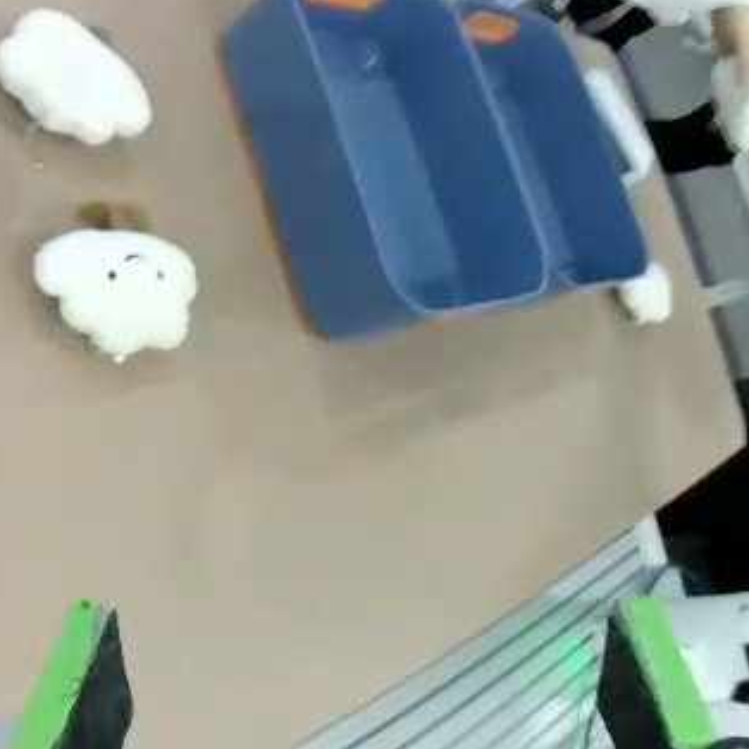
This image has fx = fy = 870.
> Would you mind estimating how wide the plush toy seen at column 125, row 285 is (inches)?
My estimate is 3.6 in.
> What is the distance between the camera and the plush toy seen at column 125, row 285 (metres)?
The depth is 0.471 m.
